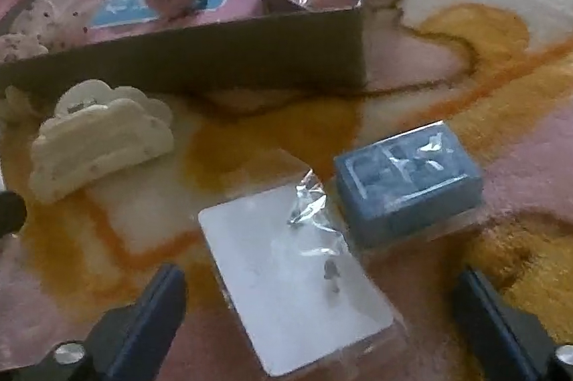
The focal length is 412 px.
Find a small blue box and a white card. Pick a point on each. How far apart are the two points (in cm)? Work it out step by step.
Small blue box: pixel (408, 186), depth ≈ 12.0 cm
White card: pixel (298, 286), depth ≈ 11.5 cm
Offset across the image ≈ 4.4 cm
Depth offset = 12.0 - 11.5 = 0.5 cm
Distance = √(offset across the image² + depth offset²) = √(4.4² + 0.5²) = 4.4 cm
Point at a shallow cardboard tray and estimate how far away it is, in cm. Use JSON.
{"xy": [217, 53], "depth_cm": 17.8}
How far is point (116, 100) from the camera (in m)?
0.158
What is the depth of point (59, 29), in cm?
23.6
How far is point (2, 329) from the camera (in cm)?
12.4
